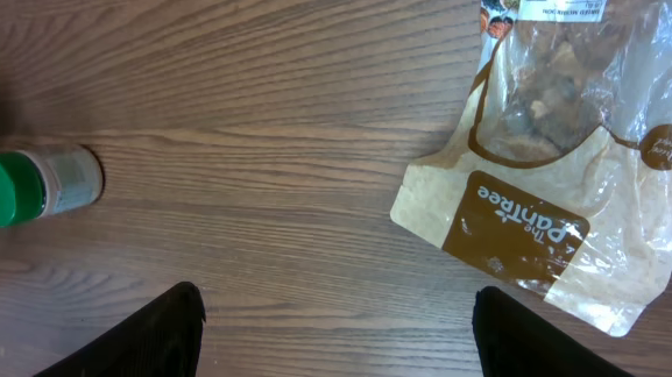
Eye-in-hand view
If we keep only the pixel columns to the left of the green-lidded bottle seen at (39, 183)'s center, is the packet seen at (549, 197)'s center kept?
no

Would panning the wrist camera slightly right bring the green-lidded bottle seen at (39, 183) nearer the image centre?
no

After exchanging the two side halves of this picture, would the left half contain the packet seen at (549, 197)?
yes

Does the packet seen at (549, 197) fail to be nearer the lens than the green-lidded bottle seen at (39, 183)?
no

